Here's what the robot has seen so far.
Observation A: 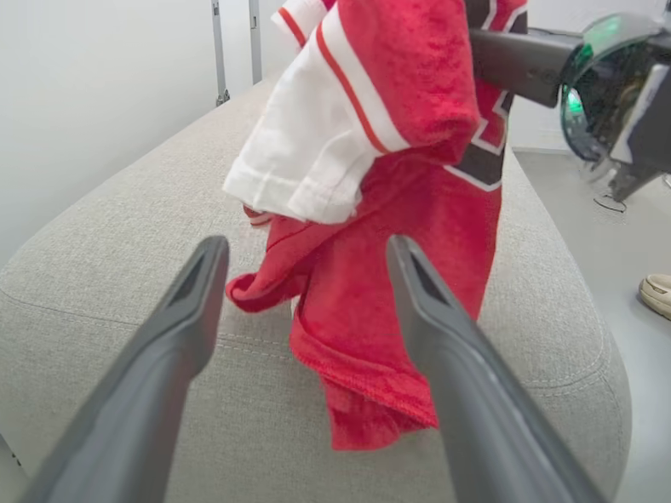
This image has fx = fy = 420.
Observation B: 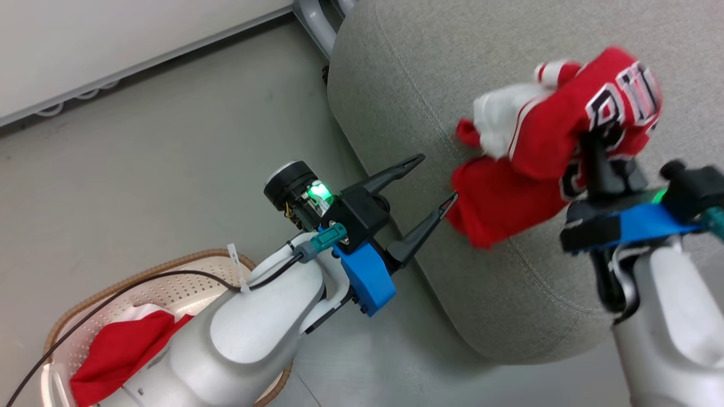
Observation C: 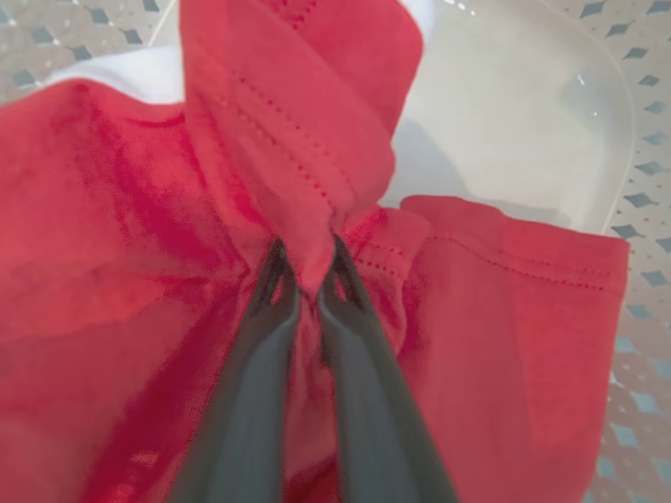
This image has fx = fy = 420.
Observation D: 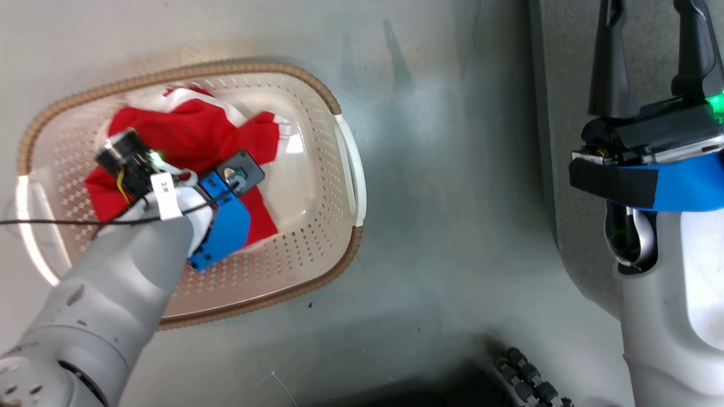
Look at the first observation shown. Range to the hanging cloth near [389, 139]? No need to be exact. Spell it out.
One hundred forty-four millimetres.
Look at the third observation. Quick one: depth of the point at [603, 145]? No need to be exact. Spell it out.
One hundred fifty-six millimetres.
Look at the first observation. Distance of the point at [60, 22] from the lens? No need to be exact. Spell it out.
Six hundred sixty-eight millimetres.
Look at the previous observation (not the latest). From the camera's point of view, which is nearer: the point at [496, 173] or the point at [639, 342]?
The point at [639, 342].
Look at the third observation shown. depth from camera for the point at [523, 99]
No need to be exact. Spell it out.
One hundred fifty-seven millimetres.
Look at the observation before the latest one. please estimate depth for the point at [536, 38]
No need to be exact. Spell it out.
One hundred forty-seven millimetres.
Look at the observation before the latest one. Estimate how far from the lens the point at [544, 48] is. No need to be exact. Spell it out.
One hundred forty-nine millimetres.
